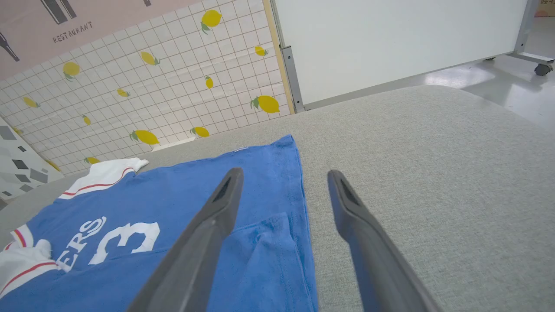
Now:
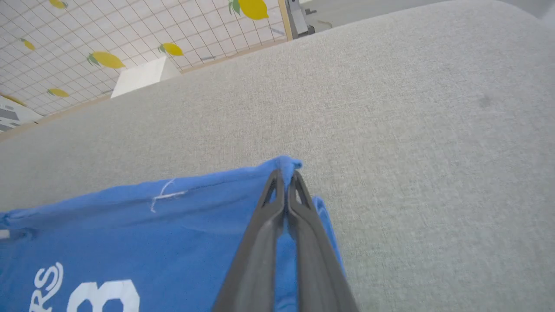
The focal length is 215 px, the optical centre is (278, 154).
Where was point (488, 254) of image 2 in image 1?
[448, 209]
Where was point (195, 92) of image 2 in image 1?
[229, 139]
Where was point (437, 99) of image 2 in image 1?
[399, 131]
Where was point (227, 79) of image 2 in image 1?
[253, 132]
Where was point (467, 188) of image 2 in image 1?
[426, 173]
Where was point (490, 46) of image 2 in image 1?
[432, 105]
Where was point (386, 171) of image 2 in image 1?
[369, 168]
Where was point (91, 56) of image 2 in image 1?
[133, 133]
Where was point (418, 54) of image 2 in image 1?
[384, 111]
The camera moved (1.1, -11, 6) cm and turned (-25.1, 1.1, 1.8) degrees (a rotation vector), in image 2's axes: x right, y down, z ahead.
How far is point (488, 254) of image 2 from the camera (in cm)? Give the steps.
Same point in image 1: (448, 209)
Lens distortion: too large to triangulate
Depth: about 14.0 cm
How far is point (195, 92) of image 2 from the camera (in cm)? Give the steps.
Same point in image 1: (229, 139)
Lens distortion: small
Without the rotation = (229, 139) rotated by (25.1, -1.1, -1.8) degrees = (215, 36)
Shift in y = 36 - 92 = -56 px
Pixels from centre = 36 - 154 = -118 px
Depth = (focal length * move down - pixels from centre * move ahead) / shift = (215 * (-11) - (-118) * 6) / (-56) = (-2365 - (-708)) / (-56) = -1657 / (-56) = 29.6 cm
